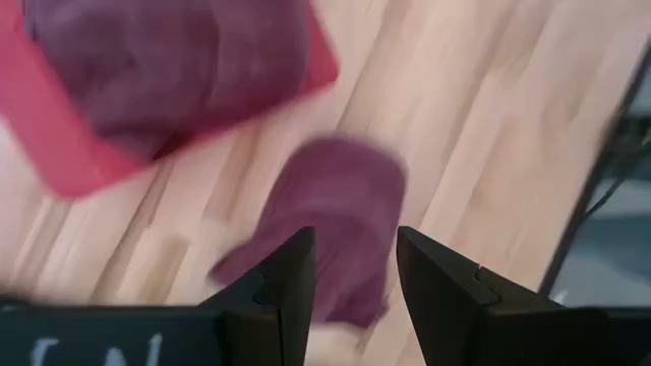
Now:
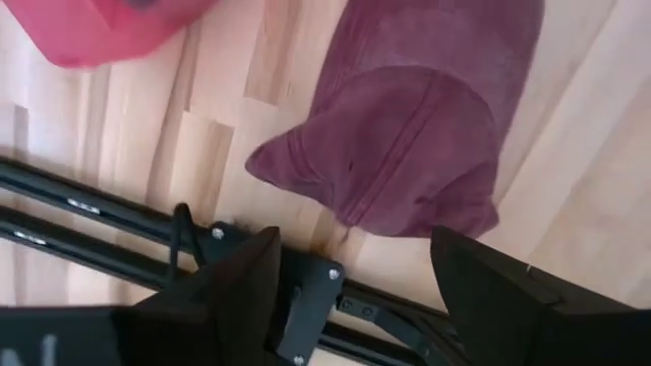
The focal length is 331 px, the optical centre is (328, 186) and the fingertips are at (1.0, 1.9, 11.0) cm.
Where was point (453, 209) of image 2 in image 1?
[359, 303]
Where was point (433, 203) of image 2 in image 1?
[348, 299]
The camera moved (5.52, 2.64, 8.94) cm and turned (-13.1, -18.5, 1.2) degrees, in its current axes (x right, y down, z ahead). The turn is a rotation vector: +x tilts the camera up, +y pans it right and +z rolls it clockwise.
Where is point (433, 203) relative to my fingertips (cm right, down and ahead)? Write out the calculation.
Same point in image 1: (348, 299)
Lens distortion: small
Without the rotation = (348, 299) rotated by (13.1, 18.5, -1.2) degrees = (460, 222)
Shift in x = 460 - 433 = 27 px
Pixels from centre = 460 - 328 = 132 px
Depth = (focal length × move right - pixels from centre × move ahead) / shift = (331 × 5.52 - 132 × 8.94) / 27 = (1827.12 - 1180.08) / 27 = 647.04 / 27 = 24.0 cm
Right of the camera = (x - centre x) × depth / focal length = (433 - 328) × 24.0 / 331 = 7.6 cm
Down from the camera = (y - centre y) × depth / focal length = (203 - 186) × 24.0 / 331 = 1.2 cm
From the fingertips = (right, down, depth) - fingertips = (7.6, 1.2, 24.0) - (1.0, 1.9, 11.0) = (6.6, -0.7, 13.0) cm
Between the fingers? no
